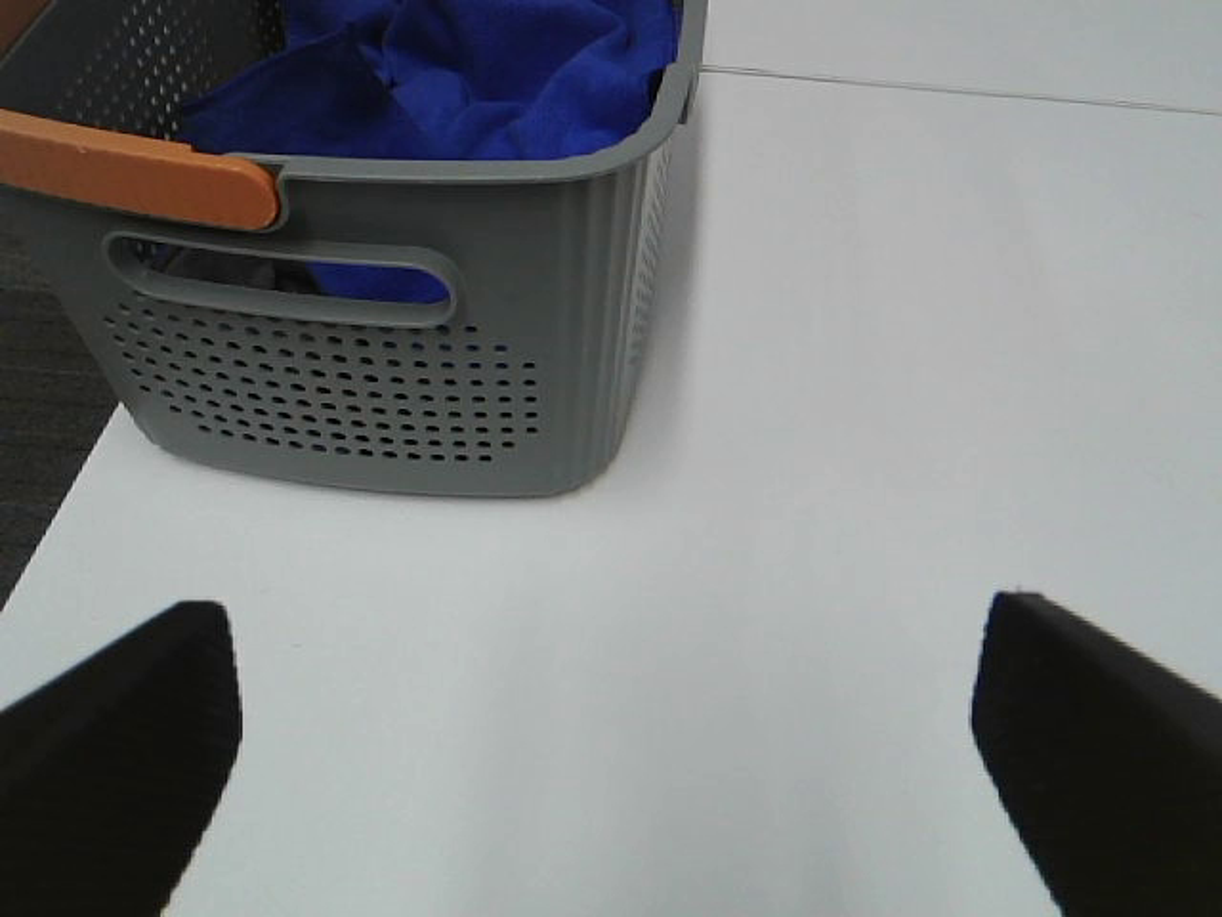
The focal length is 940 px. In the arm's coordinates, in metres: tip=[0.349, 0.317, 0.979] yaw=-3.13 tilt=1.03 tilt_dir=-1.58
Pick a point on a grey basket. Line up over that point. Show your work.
Grey basket: pixel (489, 392)
Where the gripper would land: below the picture
Error right in the picture ~ -0.036 m
Error up in the picture ~ 0.189 m
Picture right, in the arm's axes = (cos(yaw), sin(yaw)) = (cos(-3.13), sin(-3.13)) = (-1.000, -0.012)
Picture up, in the arm's axes = (-sin(yaw), cos(yaw)) = (0.012, -1.000)
Move = error right * picture right + error up * picture up = -0.036 * (-1.000, -0.012) + 0.189 * (0.012, -1.000) = (0.038, -0.189) m
New position = tip + move = (0.349, 0.317) + (0.038, -0.189) = (0.387, 0.128) m
Length of the move = sqrt(0.038**2 + (-0.189)**2) = 0.193 m
Lined up before the move (within 0.02 m)? 0.193 >= 0.02, so no
